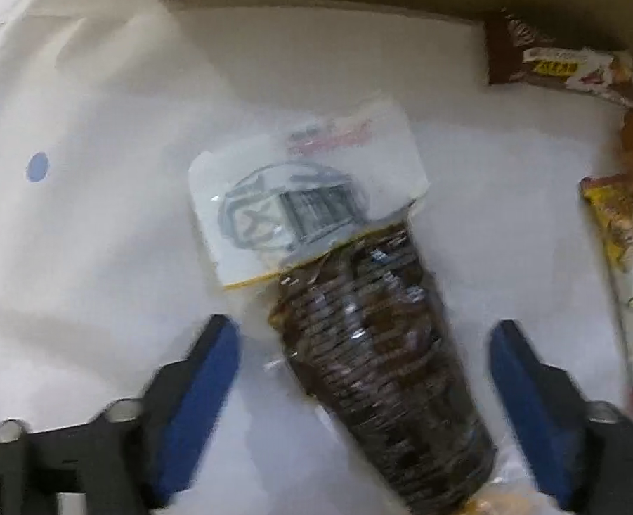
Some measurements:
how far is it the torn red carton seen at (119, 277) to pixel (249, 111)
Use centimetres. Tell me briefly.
The camera can't see the torn red carton from here.
